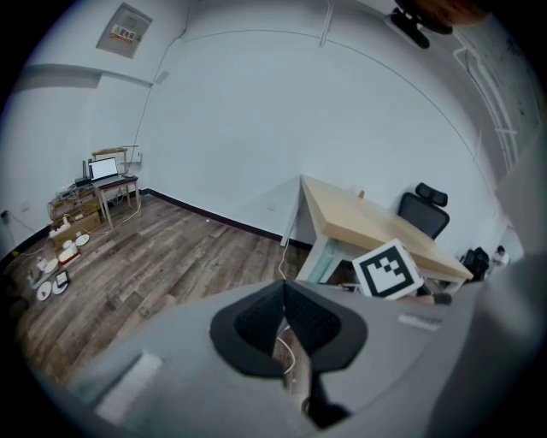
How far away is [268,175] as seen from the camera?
110.6cm

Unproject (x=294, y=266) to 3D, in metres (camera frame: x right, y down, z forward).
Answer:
(0.133, 0.441, 1.094)

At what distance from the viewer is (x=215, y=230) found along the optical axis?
3.928 feet

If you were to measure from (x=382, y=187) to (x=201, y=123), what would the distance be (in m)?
1.815

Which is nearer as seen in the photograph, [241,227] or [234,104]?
[234,104]

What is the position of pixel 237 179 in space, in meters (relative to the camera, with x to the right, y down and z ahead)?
(-0.394, -0.351, 1.146)

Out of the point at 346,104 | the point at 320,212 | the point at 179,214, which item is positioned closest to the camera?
the point at 320,212

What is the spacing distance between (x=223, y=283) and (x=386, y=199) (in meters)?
1.575

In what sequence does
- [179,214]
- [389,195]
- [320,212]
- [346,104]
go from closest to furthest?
[320,212] < [346,104] < [389,195] < [179,214]

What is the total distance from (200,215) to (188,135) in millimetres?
857

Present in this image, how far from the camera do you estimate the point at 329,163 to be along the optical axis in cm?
100.7

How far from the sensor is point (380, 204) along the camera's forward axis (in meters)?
1.074

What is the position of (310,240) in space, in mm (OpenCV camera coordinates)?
(326, 252, 1311)

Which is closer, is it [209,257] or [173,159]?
[209,257]

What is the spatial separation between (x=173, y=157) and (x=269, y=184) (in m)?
1.124

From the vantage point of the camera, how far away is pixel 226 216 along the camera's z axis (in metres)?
1.305

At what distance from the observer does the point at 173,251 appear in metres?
0.810

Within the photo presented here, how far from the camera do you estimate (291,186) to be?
3.676ft

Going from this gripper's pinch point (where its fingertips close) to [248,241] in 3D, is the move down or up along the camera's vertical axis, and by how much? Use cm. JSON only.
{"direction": "down", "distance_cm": 18.8}

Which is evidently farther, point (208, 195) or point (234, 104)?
point (208, 195)

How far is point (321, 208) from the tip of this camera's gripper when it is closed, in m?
0.174

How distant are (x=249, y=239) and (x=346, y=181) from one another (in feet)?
3.451

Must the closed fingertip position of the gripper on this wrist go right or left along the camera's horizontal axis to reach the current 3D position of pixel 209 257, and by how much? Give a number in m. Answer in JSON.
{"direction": "left", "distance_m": 0.543}

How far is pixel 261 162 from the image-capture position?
1065 mm

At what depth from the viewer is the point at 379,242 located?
19.2 centimetres

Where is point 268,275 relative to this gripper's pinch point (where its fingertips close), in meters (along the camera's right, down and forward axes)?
(-0.089, 0.394, 0.824)

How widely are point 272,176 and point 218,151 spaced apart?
22.11 inches
